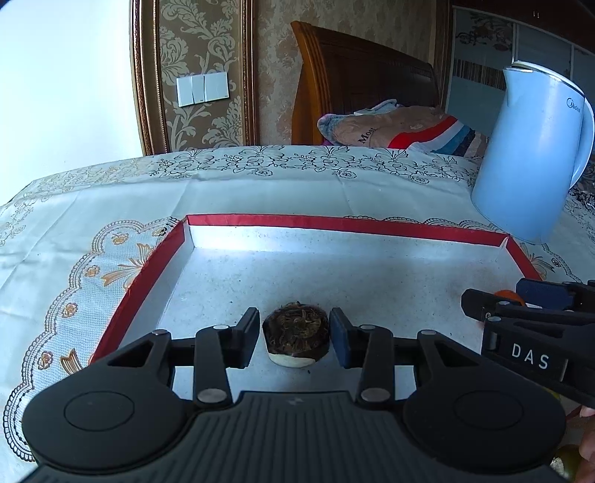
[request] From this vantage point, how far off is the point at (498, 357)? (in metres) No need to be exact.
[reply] 0.10 m.
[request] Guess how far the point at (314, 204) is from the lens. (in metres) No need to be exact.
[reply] 0.32 m.
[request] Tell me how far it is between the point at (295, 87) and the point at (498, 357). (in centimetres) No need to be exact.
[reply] 118 cm.
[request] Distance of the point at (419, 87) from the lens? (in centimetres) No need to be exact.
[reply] 172 cm.
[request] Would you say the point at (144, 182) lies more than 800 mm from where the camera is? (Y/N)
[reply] N.
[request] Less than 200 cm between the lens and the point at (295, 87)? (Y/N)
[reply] Y.
